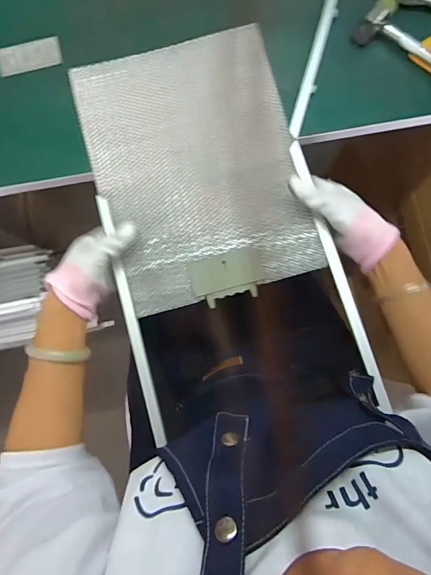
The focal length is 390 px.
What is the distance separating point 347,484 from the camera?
0.926 feet

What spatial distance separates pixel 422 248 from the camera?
0.661 m

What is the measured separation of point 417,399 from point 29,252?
2.038 ft

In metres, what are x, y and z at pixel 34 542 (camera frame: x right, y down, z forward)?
(-0.140, 0.197, 0.300)

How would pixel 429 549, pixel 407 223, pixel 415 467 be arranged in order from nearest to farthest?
pixel 429 549
pixel 415 467
pixel 407 223

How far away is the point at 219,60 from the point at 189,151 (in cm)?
12.3

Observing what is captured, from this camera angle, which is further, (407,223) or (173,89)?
(407,223)

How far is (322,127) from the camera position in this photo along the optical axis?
60.7 cm

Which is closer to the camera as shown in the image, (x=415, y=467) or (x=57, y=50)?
(x=415, y=467)

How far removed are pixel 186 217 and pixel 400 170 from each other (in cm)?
42.9

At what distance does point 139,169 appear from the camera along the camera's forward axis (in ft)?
1.605

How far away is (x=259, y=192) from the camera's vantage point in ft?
1.553

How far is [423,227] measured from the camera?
0.649 metres

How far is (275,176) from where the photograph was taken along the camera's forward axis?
472 mm

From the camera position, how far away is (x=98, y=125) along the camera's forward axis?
0.488 meters

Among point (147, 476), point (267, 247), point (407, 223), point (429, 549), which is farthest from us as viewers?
point (407, 223)

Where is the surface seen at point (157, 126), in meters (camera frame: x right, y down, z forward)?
(-0.074, -0.206, 0.495)

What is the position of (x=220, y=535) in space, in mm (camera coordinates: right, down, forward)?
(3, 158, 248)

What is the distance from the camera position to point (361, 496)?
0.272 metres

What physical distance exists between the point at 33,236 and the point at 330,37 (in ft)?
3.028

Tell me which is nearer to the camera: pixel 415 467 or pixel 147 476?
pixel 415 467

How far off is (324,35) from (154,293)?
0.391 m
